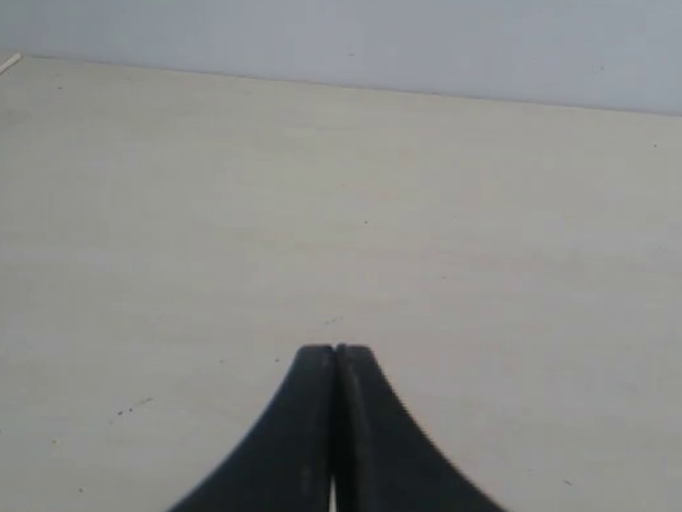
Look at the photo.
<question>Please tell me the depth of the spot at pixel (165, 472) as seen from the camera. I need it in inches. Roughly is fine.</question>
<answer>12 in</answer>
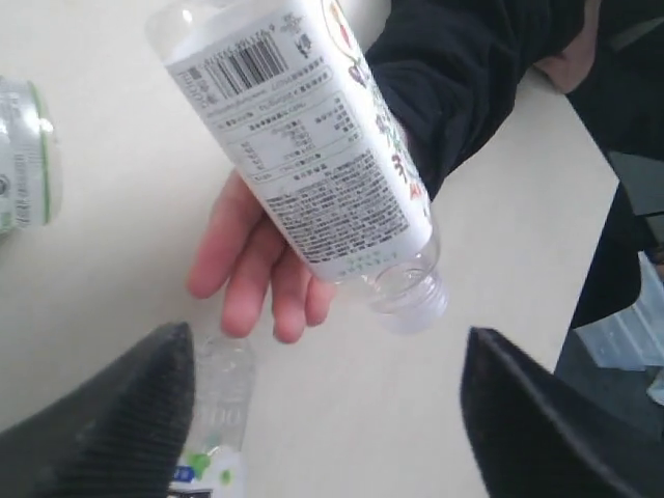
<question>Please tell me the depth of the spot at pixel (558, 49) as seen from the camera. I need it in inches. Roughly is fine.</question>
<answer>20 in</answer>
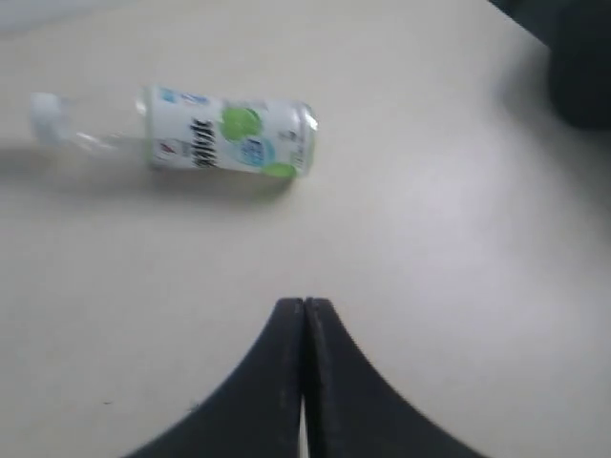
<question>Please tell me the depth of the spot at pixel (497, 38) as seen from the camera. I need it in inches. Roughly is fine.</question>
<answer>29 in</answer>
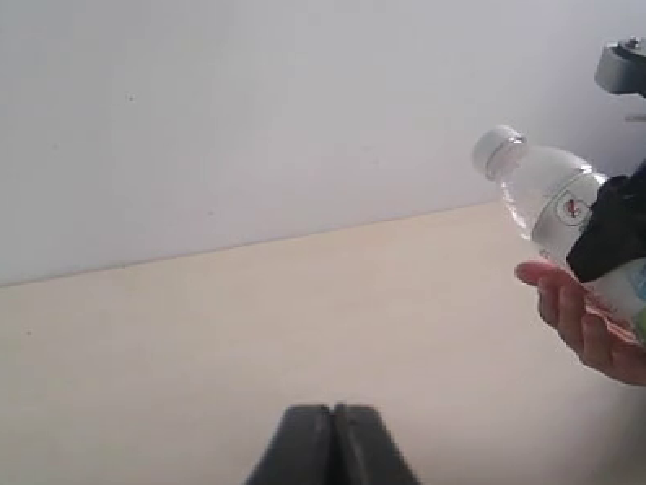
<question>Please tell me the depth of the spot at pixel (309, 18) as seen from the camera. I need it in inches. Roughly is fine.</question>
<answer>29 in</answer>
